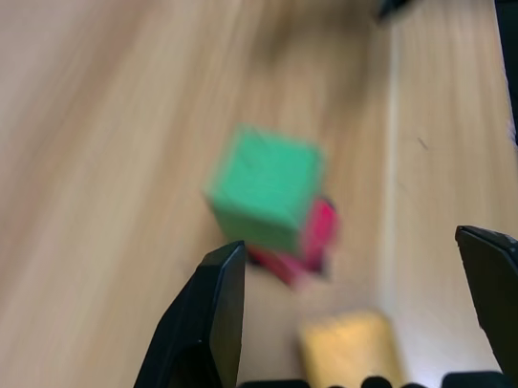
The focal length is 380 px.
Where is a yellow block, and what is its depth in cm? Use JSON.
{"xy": [347, 349], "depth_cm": 17.2}
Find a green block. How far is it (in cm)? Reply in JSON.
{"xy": [264, 190], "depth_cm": 16.4}
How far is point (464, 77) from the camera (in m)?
0.29
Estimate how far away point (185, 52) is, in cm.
29.8
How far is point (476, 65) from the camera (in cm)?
29.6
